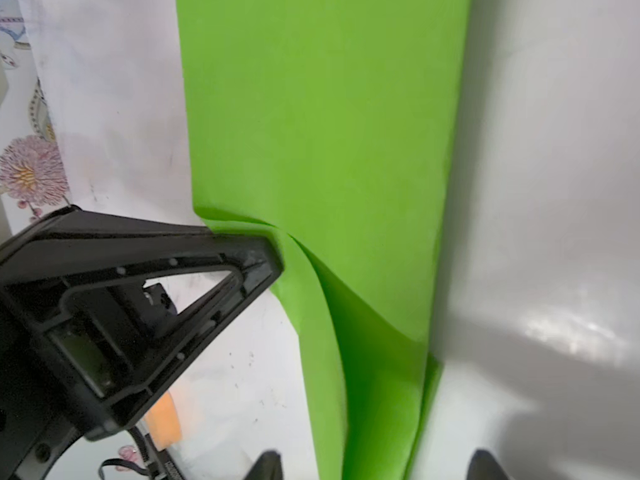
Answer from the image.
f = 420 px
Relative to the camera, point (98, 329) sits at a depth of 0.151 meters.
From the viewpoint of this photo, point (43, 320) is 0.140 meters away.
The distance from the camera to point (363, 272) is 0.110 meters.
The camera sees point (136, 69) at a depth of 0.241 meters.
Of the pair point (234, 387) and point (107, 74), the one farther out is point (107, 74).
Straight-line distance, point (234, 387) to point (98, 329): 0.105 meters.
